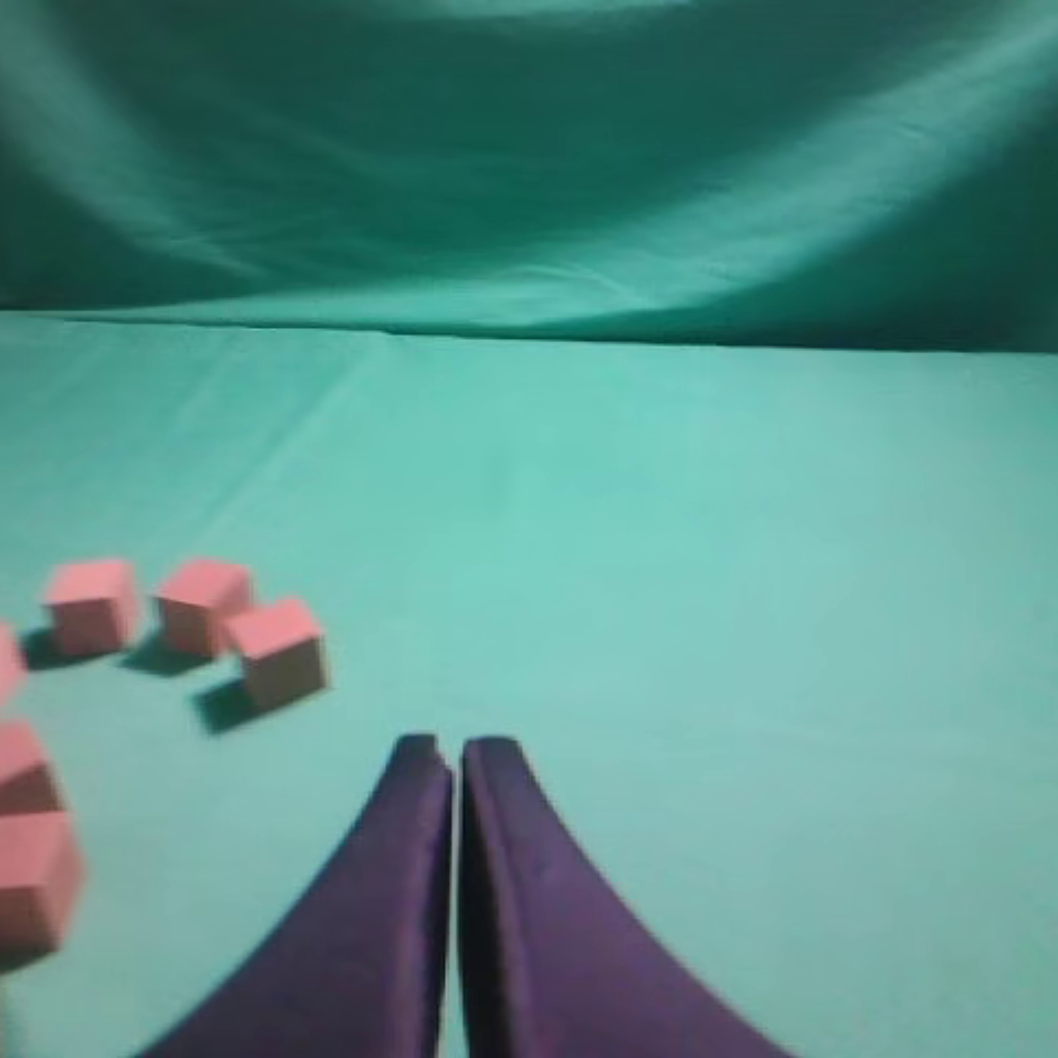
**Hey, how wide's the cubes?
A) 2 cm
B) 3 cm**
B) 3 cm

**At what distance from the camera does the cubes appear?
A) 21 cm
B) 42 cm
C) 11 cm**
B) 42 cm

